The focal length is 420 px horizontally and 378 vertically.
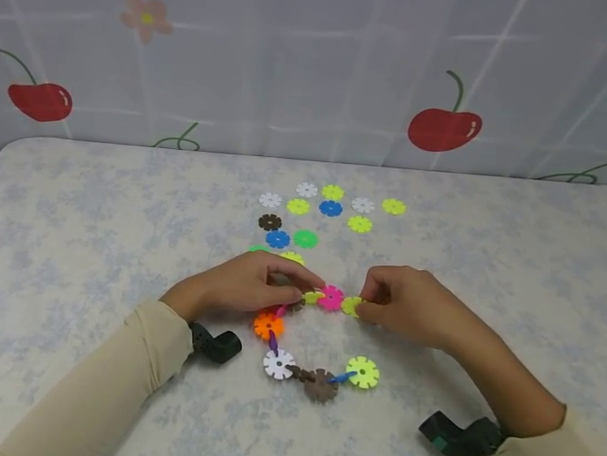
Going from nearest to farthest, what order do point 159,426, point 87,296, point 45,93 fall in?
point 159,426, point 87,296, point 45,93

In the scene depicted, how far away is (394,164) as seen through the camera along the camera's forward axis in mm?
699

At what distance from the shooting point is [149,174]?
0.627 metres

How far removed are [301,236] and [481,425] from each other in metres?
0.289

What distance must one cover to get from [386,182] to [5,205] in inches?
22.55

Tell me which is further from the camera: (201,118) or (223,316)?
(201,118)

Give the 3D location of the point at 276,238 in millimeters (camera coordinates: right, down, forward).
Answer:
(-38, 16, 577)

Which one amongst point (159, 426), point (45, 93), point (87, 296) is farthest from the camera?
point (45, 93)

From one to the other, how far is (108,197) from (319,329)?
1.195 feet

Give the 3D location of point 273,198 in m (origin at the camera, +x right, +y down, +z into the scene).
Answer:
(-0.045, -0.049, 0.625)

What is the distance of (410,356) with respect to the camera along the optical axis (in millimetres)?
489

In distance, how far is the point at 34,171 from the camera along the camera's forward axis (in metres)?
0.598

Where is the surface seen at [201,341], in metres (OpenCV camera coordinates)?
(-0.104, 0.128, 0.426)

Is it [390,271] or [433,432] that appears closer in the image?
[433,432]

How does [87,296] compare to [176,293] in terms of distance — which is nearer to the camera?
[176,293]

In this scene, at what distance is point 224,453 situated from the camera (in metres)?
0.398

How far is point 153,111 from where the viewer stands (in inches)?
24.28

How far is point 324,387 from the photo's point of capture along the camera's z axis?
1.420ft

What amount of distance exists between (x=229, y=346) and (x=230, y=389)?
46 millimetres

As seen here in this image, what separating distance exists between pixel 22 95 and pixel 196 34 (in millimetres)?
306

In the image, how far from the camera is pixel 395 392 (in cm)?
46.3

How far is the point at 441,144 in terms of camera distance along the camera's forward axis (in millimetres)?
676

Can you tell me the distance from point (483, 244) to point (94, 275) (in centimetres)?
51.1
